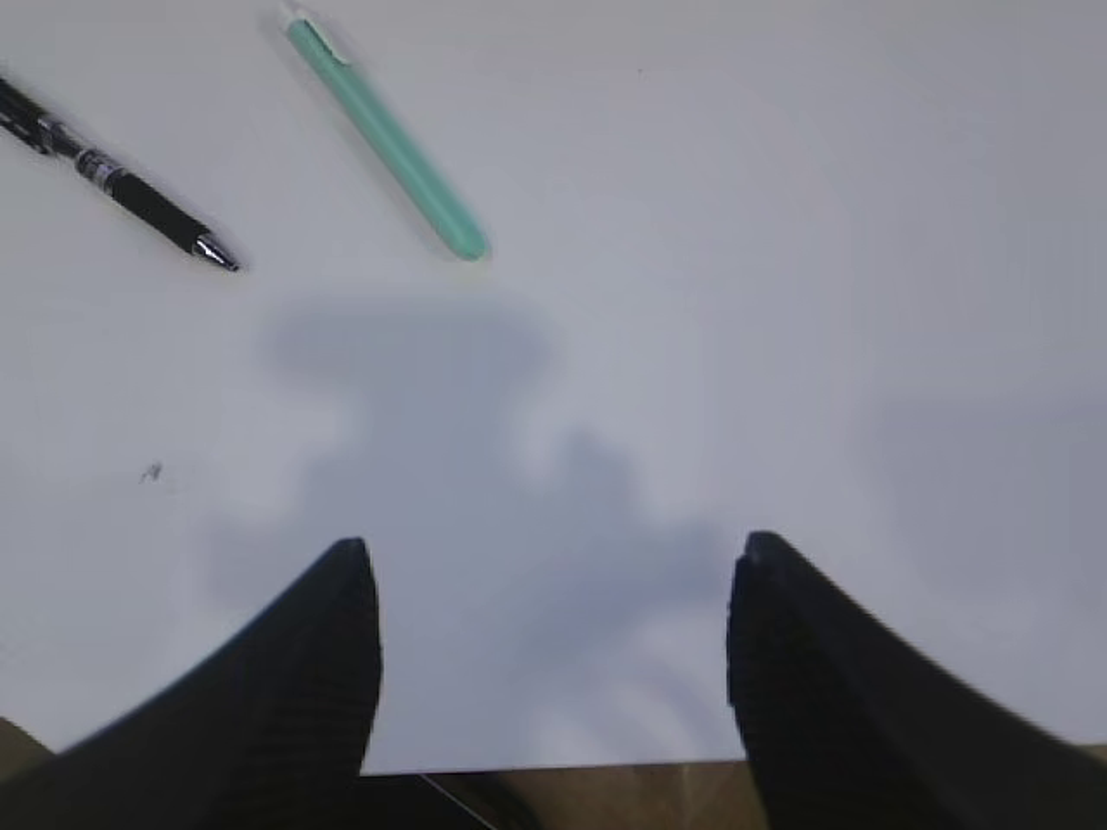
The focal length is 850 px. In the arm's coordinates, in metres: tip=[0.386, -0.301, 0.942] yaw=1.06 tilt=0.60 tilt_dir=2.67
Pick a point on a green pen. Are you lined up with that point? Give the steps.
Green pen: pixel (384, 140)
Where the gripper would land, going straight down: (553, 543)
Gap right in the image ≈ -0.059 m
Gap up in the image ≈ 0.145 m
Image right, in the arm's axes = (cos(yaw), sin(yaw)) = (cos(1.06), sin(1.06)) = (0.489, 0.872)
Image up, in the arm's axes = (-sin(yaw), cos(yaw)) = (-0.872, 0.489)
Move = gap right × image right + gap up × image up = -0.059 × (0.489, 0.872) + 0.145 × (-0.872, 0.489) = (-0.155, 0.019) m
Goal = tip + move = (0.386, -0.301) + (-0.155, 0.019) = (0.231, -0.282) m
Distance to move = √((-0.155)² + 0.019²) = 0.156 m
Lined up (within 0.02 m)? 0.156 ≥ 0.02, so no
